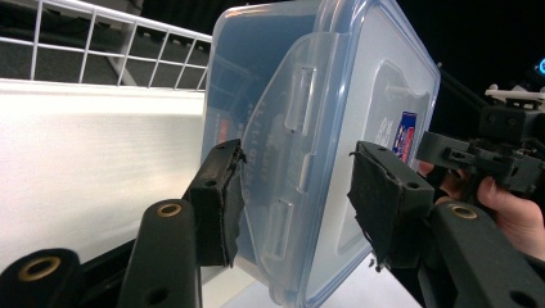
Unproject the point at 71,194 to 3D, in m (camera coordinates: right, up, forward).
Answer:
(-0.236, -0.047, 0.324)

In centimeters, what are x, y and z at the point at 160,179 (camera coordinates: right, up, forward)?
(-16.5, -3.6, 40.9)

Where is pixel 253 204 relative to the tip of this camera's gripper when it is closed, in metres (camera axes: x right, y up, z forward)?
(-0.018, -0.020, 0.009)

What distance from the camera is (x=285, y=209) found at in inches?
4.13

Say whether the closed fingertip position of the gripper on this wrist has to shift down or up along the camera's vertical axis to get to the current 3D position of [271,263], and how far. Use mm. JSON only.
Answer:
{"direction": "down", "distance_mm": 44}

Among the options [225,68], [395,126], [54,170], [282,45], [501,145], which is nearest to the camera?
[282,45]

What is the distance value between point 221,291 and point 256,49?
30.6 cm

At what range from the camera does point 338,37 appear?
89 mm

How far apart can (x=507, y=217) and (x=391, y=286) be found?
349 mm

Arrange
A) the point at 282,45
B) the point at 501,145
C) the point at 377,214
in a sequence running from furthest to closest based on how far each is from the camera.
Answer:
the point at 501,145
the point at 282,45
the point at 377,214

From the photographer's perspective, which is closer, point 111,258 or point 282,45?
point 111,258

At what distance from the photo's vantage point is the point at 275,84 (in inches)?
4.18

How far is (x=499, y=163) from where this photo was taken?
218 millimetres

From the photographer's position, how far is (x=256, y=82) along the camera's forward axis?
0.403 feet

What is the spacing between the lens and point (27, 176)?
31.4 centimetres

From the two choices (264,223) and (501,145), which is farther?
(501,145)

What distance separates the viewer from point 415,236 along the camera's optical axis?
0.076 m

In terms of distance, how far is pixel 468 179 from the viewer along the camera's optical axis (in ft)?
0.890

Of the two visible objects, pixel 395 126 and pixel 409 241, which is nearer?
pixel 409 241

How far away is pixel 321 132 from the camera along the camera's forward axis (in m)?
0.093

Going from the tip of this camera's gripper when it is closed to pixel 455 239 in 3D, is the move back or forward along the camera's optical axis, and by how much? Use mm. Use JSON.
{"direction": "back", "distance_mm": 53}

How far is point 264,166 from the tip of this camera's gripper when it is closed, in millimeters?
14

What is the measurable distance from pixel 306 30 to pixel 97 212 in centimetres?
33.3

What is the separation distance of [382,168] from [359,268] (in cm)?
50.7

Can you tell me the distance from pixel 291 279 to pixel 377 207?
48 mm

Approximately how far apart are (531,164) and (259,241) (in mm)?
239

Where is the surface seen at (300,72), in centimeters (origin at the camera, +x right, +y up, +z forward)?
(0.9, 2.8, 9.6)
